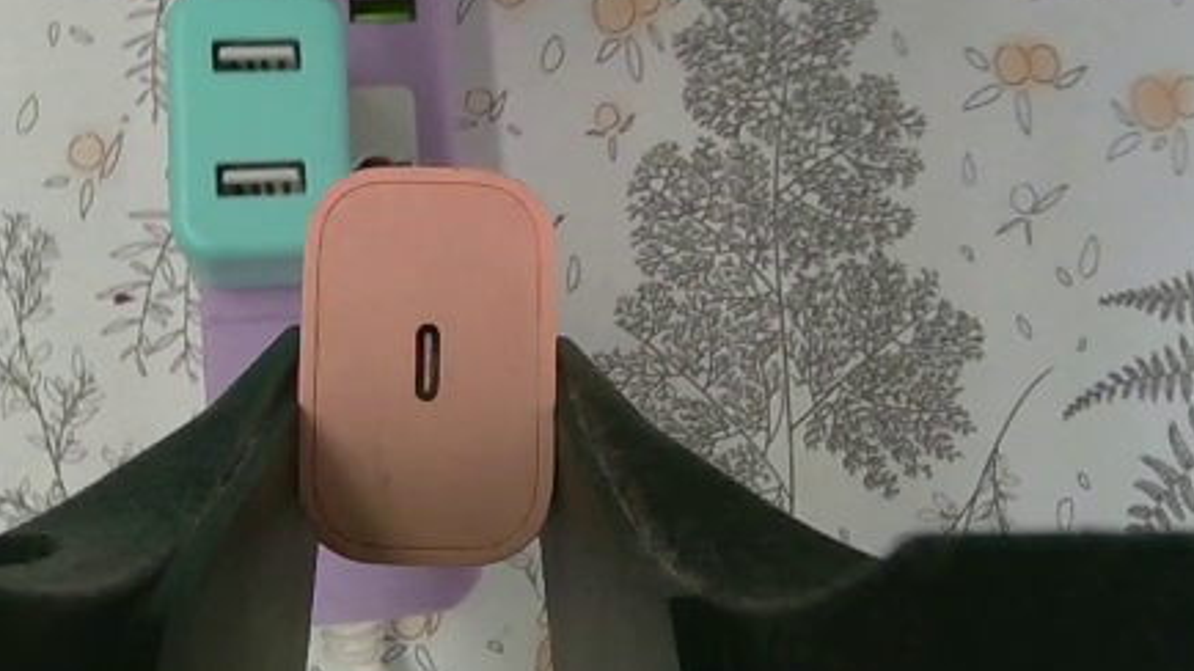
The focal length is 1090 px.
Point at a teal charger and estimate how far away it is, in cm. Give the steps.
Location: (251, 141)
Endpoints: (168, 138), (346, 136)
Apparent span = sqrt((346 - 168)**2 + (138 - 136)**2) = 178 px
Real span ~ 2.5 cm
Depth = focal length * real span / apparent span = 1090 * 2.5 / 178 = 15.3 cm
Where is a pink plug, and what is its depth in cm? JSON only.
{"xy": [427, 306], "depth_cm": 11.3}
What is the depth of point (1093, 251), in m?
0.251
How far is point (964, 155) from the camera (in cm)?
24.9
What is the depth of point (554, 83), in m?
0.238
